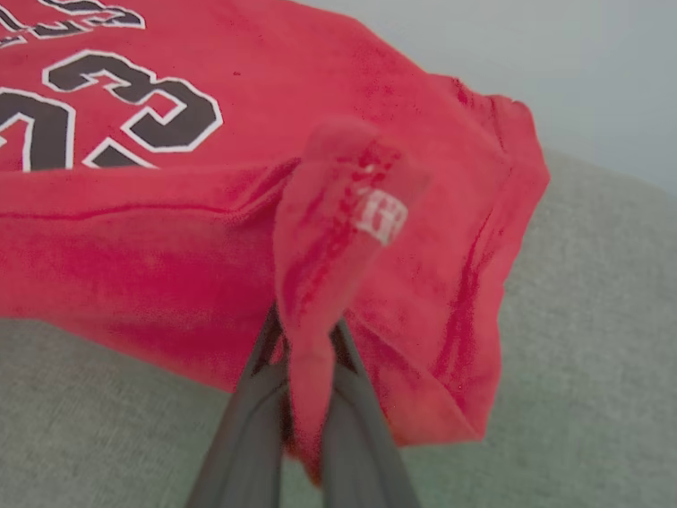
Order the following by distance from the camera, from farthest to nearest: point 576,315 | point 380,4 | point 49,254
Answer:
point 380,4 → point 576,315 → point 49,254

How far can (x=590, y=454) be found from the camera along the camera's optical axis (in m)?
0.174

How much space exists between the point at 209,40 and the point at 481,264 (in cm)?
17.5

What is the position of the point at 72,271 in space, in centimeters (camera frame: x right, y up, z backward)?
(-8.6, -0.6, -13.4)

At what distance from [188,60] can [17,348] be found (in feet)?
0.499

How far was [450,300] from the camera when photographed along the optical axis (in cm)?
17.0

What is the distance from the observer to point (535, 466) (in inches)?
6.62

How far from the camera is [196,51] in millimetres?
216

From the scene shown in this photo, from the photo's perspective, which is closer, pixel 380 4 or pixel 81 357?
pixel 81 357

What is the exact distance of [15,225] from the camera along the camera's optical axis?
5.18 inches

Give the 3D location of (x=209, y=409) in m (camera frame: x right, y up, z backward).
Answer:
(-0.045, -0.054, -0.152)

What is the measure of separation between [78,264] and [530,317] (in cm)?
17.6

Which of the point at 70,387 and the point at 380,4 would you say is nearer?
the point at 70,387

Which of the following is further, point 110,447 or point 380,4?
point 380,4

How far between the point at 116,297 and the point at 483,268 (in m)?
0.134

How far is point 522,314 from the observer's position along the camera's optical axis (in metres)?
0.195

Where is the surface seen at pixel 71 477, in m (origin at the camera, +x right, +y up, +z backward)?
(-0.086, -0.072, -0.136)

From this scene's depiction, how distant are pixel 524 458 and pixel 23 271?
0.185 metres

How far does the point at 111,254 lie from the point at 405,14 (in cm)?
28.9

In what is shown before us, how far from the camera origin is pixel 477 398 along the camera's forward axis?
164 millimetres

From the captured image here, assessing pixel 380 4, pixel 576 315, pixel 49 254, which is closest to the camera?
pixel 49 254

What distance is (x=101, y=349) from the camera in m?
0.153

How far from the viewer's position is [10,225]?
132 millimetres
